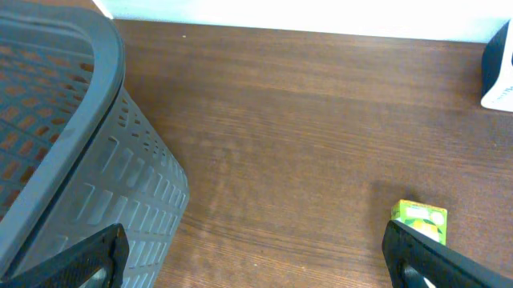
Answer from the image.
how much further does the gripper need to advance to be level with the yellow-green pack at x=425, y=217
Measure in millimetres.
176 mm.
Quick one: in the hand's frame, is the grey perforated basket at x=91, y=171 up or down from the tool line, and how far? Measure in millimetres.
20 mm down.
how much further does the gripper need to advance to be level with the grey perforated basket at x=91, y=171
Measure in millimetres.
76 mm.
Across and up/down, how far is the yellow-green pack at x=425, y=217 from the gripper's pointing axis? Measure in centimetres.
20.8 cm right, then 14.8 cm down.
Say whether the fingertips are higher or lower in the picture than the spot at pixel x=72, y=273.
Higher.
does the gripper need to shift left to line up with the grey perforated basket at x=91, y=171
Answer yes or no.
Yes.
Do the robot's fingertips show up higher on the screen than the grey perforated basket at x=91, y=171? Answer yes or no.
No.
